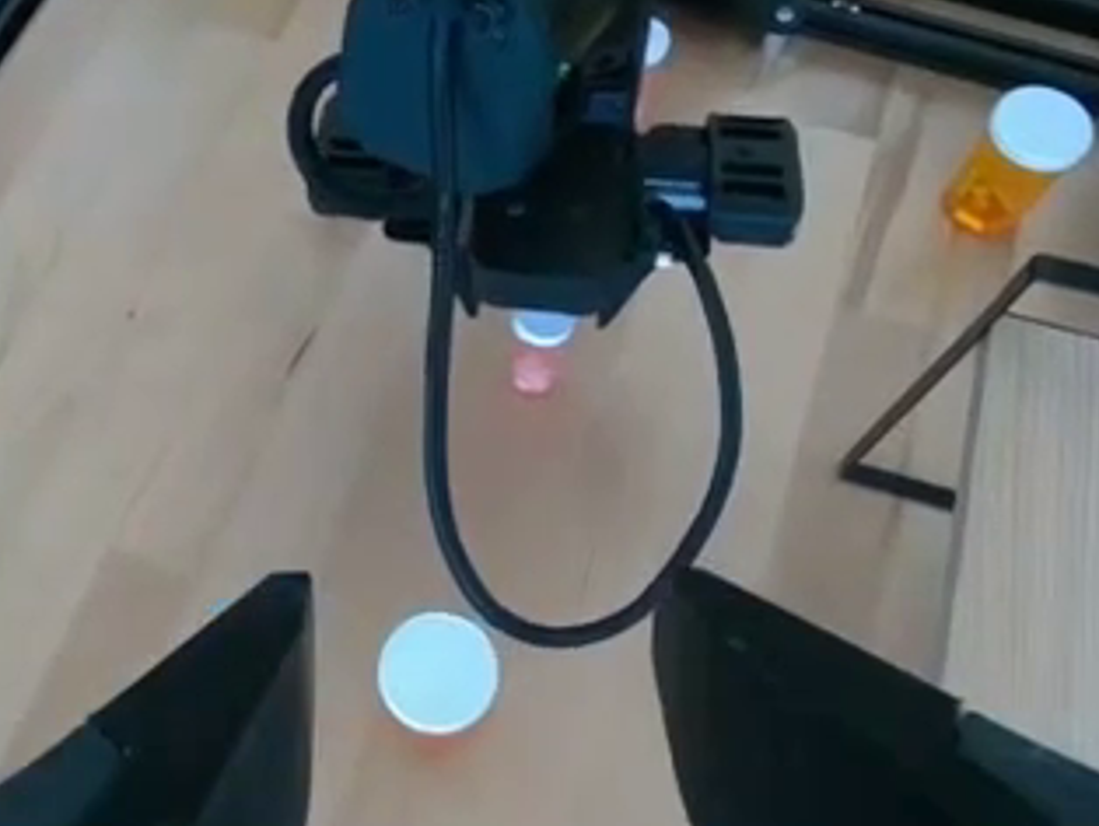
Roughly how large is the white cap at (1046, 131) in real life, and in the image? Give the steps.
Actual size ~ 4.5 cm
Endpoints: (995, 106), (1086, 152)
Apparent size = sqrt((1086 - 995)**2 + (152 - 106)**2) = 102 px
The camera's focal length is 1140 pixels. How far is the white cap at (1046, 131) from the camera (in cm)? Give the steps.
Distance from the camera = focal length * actual size / apparent size = 1140 * 4.5 / 102 = 50.3 cm
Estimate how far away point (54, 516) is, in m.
0.53
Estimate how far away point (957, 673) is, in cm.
34.5
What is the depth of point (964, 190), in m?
0.57
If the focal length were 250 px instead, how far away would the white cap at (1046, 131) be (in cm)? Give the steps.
Distance from the camera = focal length * actual size / apparent size = 250 * 4.5 / 102 = 11.0 cm
